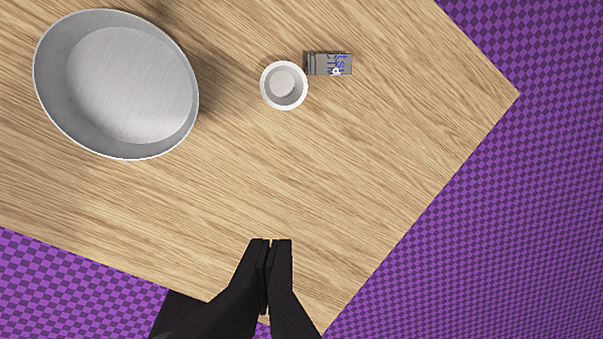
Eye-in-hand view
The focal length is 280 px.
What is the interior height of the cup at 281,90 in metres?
0.037

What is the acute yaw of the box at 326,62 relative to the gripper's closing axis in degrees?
2

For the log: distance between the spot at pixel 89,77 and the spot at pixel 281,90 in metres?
0.198

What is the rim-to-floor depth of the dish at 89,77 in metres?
0.025

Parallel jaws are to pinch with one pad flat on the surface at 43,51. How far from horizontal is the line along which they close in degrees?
12

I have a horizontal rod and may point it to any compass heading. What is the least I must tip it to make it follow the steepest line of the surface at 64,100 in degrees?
55

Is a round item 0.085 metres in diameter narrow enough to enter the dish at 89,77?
yes

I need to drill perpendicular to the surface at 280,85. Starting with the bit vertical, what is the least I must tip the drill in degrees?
0

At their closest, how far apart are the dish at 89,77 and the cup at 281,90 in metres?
0.063

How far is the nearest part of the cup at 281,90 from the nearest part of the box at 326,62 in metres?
0.007

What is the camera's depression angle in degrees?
69

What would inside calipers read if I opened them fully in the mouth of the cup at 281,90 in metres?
0.041

